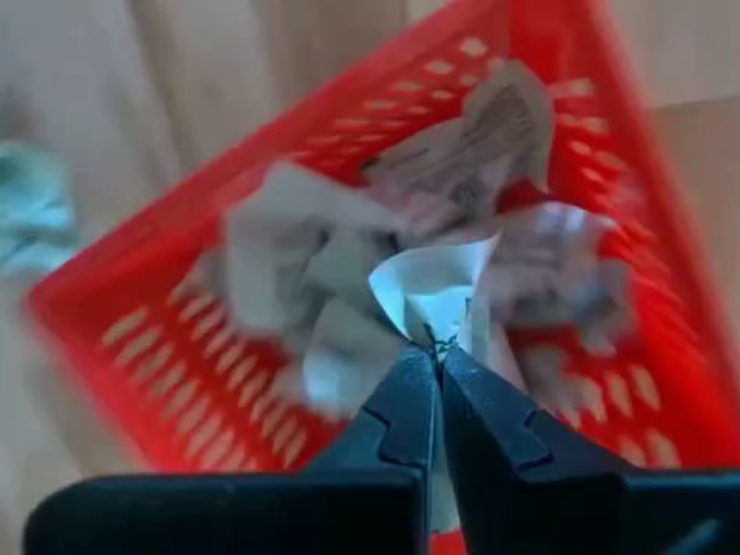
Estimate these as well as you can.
Find the distance between the spot at pixel (722, 279) and the camera. Answer in centimeters. Use a full sentence.
From the lens, the spot at pixel (722, 279) is about 13.2cm away.
Which has the lower depth value, the spot at pixel (151, 467) or the spot at pixel (532, 174)? Use a full sentence.
Looking at the spot at pixel (151, 467) and the spot at pixel (532, 174), what sits nearer the lens is the spot at pixel (532, 174).
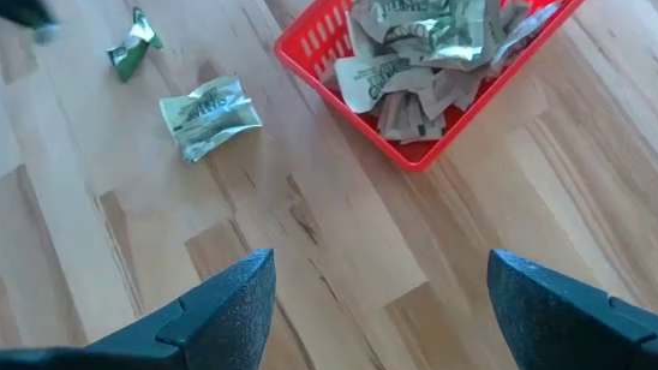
Find the distance between the spot at pixel (546, 310) and the camera. Answer in centimeters. Use a full sentence.
From the lens, the spot at pixel (546, 310) is about 7.6cm away.
Which has the lower depth value, the spot at pixel (306, 69) or the spot at pixel (214, 6)? Use a full sentence.
Looking at the spot at pixel (306, 69) and the spot at pixel (214, 6), what sits nearer the lens is the spot at pixel (306, 69).
